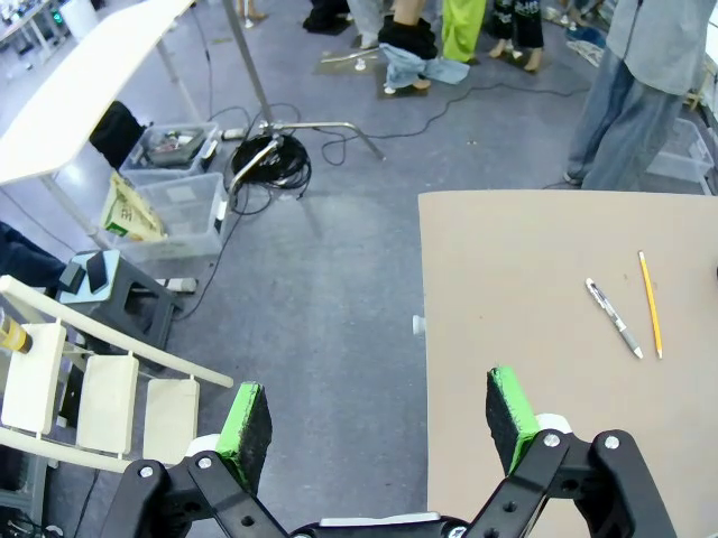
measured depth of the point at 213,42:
2789 millimetres
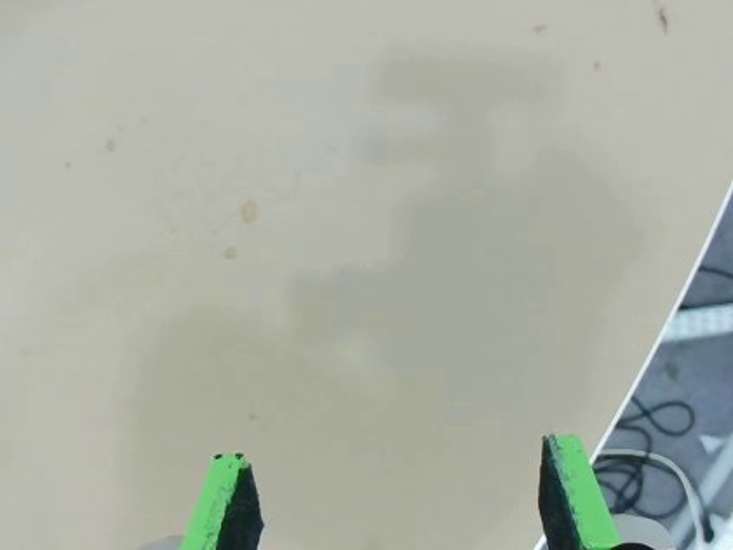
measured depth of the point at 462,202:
296 millimetres
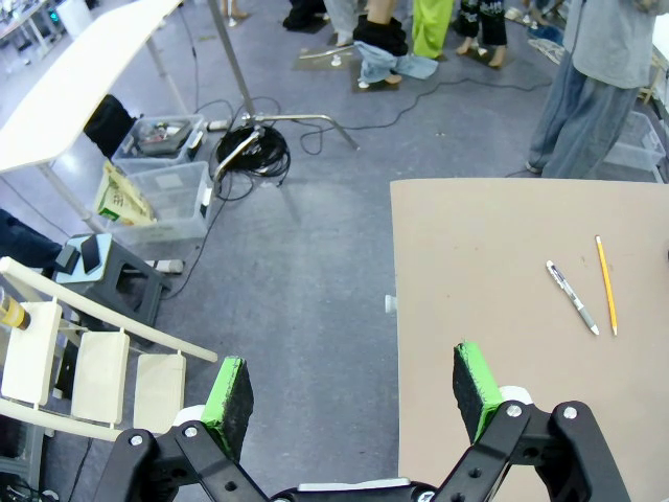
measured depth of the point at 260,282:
1591 millimetres
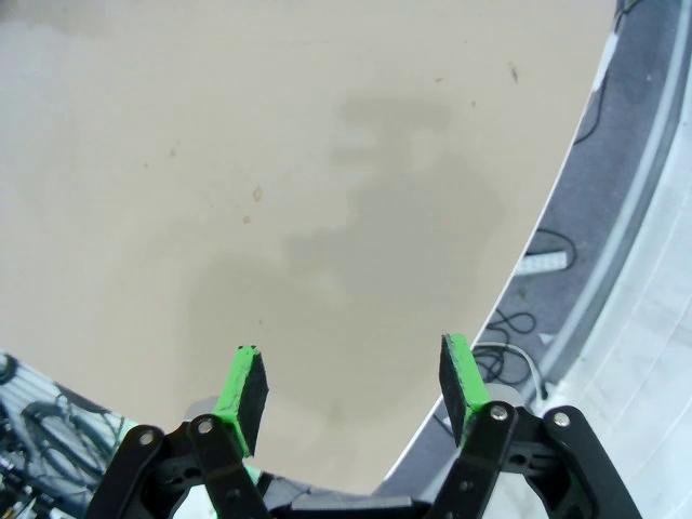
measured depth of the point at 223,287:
318 millimetres
